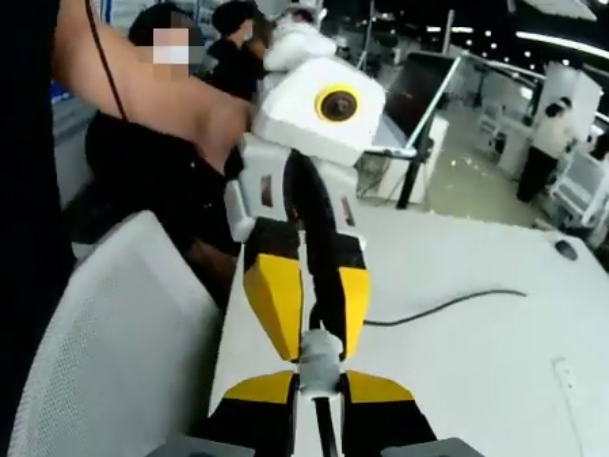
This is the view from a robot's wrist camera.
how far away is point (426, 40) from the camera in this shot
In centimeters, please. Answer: 382.7 cm.
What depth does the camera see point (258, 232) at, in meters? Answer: 0.142 m.
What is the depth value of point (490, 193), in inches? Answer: 106.8 in.
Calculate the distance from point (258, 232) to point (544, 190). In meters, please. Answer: 3.682 m.
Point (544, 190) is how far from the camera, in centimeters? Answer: 246.3 cm.
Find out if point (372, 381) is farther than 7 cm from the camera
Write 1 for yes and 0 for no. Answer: 1
